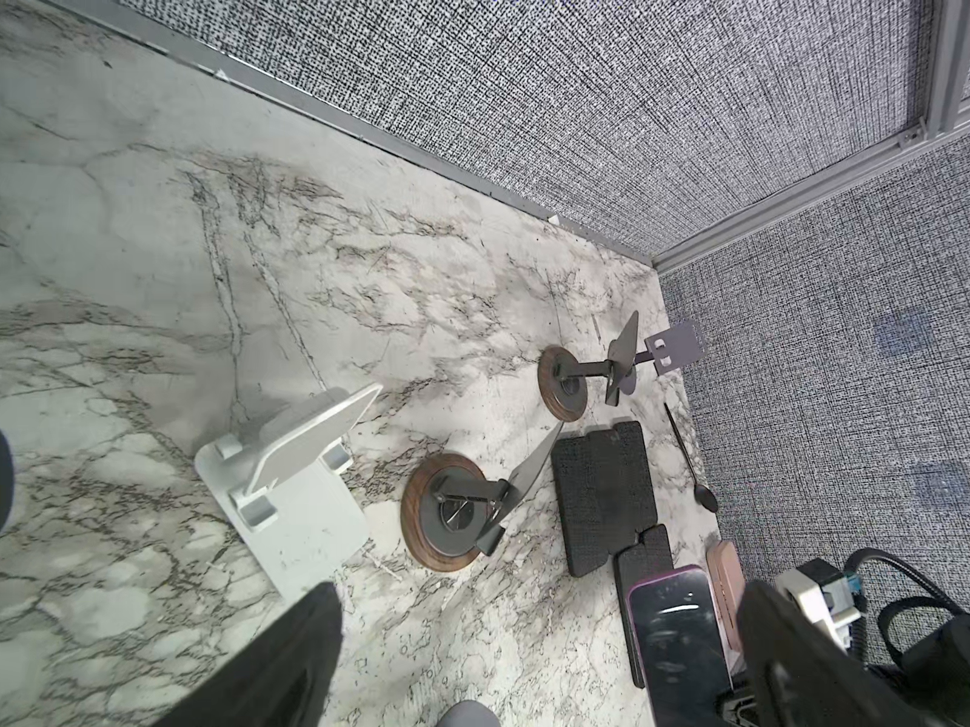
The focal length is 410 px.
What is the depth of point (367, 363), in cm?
34.2
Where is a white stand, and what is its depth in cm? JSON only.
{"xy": [260, 478], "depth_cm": 19.8}
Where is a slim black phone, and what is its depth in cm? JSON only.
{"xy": [668, 601], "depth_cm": 33.4}
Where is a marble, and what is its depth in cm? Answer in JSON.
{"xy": [200, 261], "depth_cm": 27.2}
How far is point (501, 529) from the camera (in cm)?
32.0
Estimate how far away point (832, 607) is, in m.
0.334
